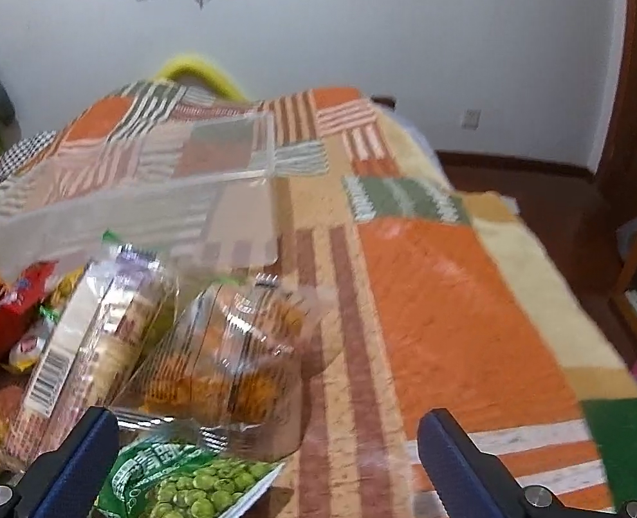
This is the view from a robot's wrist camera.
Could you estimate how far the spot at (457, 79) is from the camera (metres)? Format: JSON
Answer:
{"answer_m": 1.61}
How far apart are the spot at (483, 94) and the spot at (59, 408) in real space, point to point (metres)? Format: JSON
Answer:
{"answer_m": 1.96}
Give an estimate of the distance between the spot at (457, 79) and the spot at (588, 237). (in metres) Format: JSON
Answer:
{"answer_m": 0.89}
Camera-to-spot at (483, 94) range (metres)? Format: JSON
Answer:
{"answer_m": 1.65}
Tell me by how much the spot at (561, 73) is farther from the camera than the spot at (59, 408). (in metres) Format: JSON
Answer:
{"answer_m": 1.44}
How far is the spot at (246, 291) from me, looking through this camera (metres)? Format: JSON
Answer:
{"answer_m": 0.17}
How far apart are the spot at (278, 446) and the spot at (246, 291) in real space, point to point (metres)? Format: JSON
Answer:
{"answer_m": 0.07}
